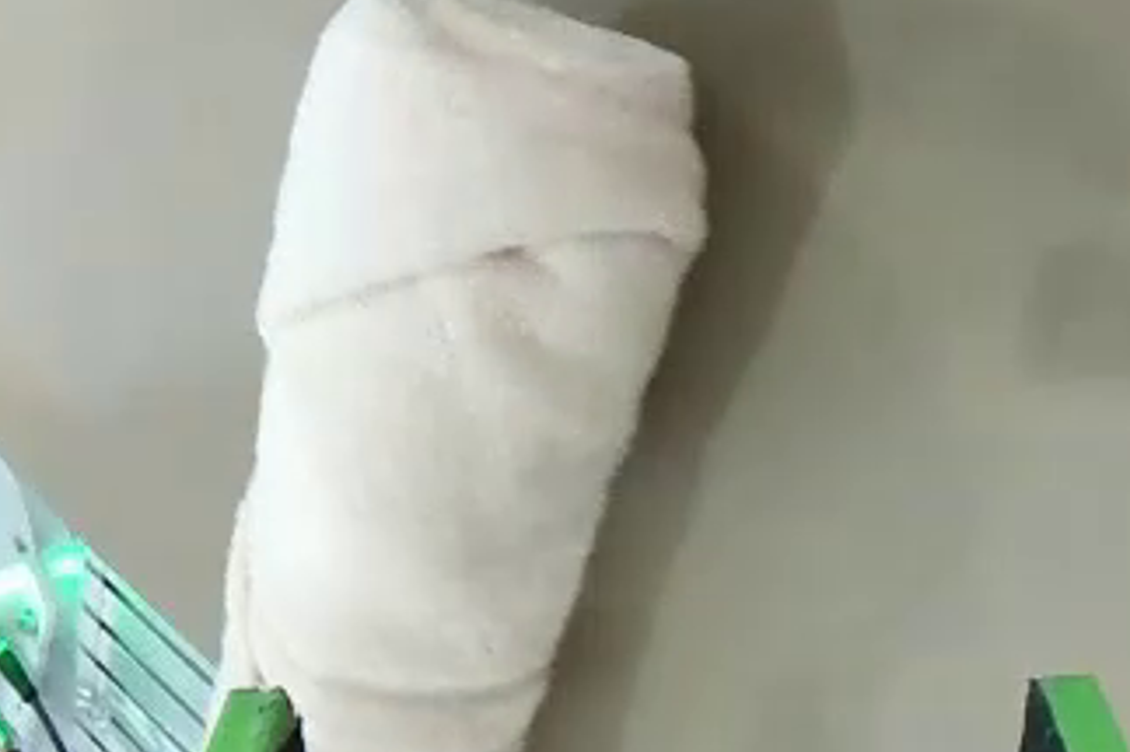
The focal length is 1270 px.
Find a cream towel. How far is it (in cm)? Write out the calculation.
Position in the image: (470, 484)
Edge pixels: (257, 425), (598, 518)
Apparent size = √((598 − 257)² + (518 − 425)²) = 353 px
Actual size ≈ 7.0 cm
Distance from the camera = focal length × actual size ÷ apparent size = 1270 × 7.0 ÷ 353 = 25.2 cm
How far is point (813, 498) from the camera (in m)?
0.256
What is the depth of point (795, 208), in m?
0.249
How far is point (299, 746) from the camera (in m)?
0.128
